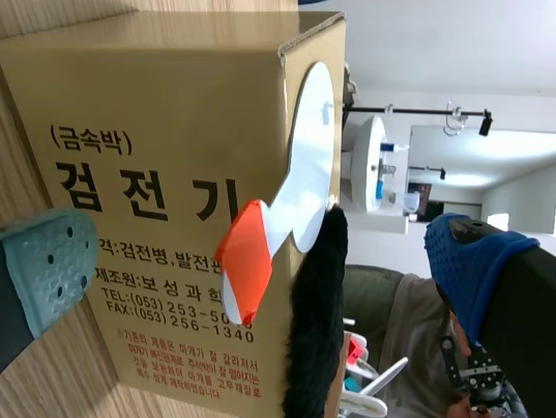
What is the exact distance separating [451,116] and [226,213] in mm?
1808

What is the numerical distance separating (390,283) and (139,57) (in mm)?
1042

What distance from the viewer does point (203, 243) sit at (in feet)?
0.483

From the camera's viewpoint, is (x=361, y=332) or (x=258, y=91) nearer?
(x=258, y=91)

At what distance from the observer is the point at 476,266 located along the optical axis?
0.298 ft

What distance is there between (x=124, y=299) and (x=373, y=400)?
54.1cm

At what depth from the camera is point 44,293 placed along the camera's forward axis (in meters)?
0.093

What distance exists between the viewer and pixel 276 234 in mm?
117

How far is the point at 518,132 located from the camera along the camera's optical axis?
7.233 feet

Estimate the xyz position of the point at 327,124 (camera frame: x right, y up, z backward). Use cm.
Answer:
(2.0, 3.4, -16.6)

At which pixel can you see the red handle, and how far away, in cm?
(243,258), 9.5 cm

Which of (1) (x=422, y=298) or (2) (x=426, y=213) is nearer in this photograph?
(1) (x=422, y=298)

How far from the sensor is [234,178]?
0.129 m

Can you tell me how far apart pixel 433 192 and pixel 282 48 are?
254.1 cm

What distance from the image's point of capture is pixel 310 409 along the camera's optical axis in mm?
171

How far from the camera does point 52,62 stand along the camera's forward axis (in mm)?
130

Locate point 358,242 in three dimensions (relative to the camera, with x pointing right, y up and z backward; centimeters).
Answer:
(48.7, -20.1, -242.5)

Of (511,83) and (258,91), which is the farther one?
(511,83)
